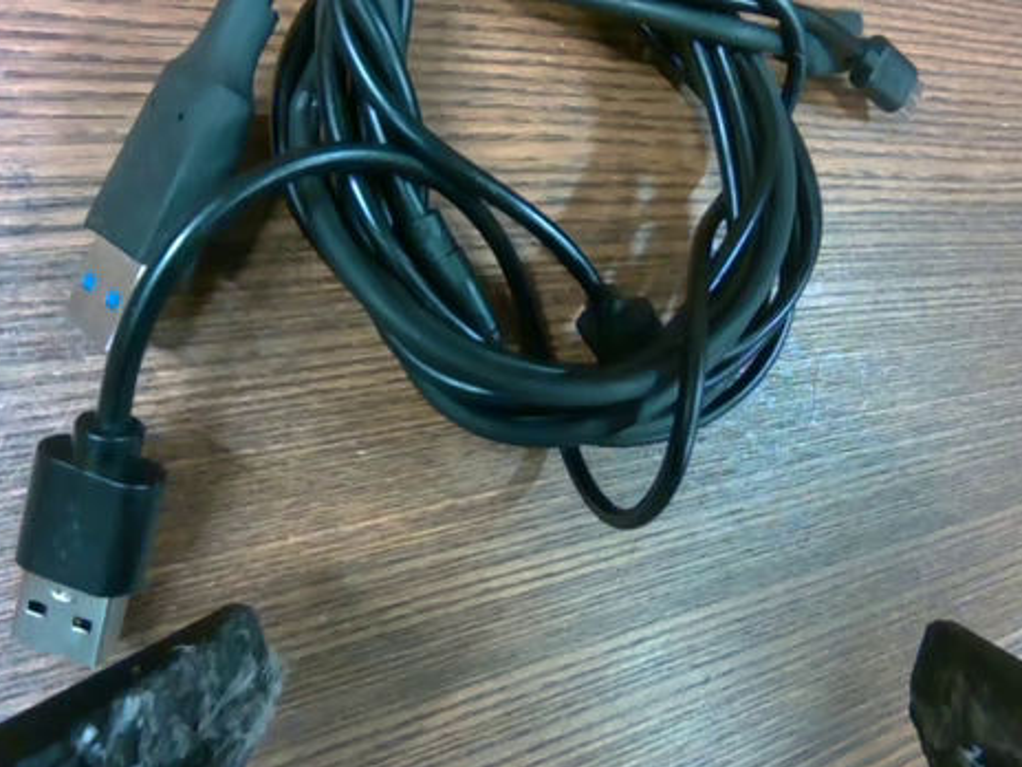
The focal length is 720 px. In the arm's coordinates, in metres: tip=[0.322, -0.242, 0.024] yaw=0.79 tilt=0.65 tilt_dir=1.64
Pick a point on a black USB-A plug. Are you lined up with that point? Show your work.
Black USB-A plug: at (82, 541)
Spot straight below the gripper: (504, 590)
Offset right in the image: about -0.060 m
Offset up in the image: about 0.015 m
Image right, in the arm's axes = (cos(yaw), sin(yaw)) = (cos(0.79), sin(0.79)) = (0.704, 0.710)
Image up, in the arm's axes = (-sin(yaw), cos(yaw)) = (-0.710, 0.704)
Move = offset right * image right + offset up * image up = -0.060 * (0.704, 0.710) + 0.015 * (-0.710, 0.704) = (-0.053, -0.032) m
Target = tip + move = (0.322, -0.242) + (-0.053, -0.032) = (0.269, -0.274) m
Length of the move = sqrt((-0.053)^2 + (-0.032)^2) = 0.062 m
Lined up (within 0.02 m)? 0.062 >= 0.02, so no
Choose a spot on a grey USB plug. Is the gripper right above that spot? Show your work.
Grey USB plug: at (170, 164)
Spot straight below the gripper: (504, 590)
Offset right in the image: about -0.051 m
Offset up in the image: about 0.062 m
Image right, in the arm's axes = (cos(yaw), sin(yaw)) = (cos(0.79), sin(0.79)) = (0.704, 0.710)
Image up, in the arm's axes = (-sin(yaw), cos(yaw)) = (-0.710, 0.704)
Move = offset right * image right + offset up * image up = -0.051 * (0.704, 0.710) + 0.062 * (-0.710, 0.704) = (-0.080, 0.007) m
Target = tip + move = (0.322, -0.242) + (-0.080, 0.007) = (0.242, -0.235) m
Length of the move = sqrt((-0.080)^2 + 0.007^2) = 0.080 m
Lined up (within 0.02 m)? 0.080 >= 0.02, so no
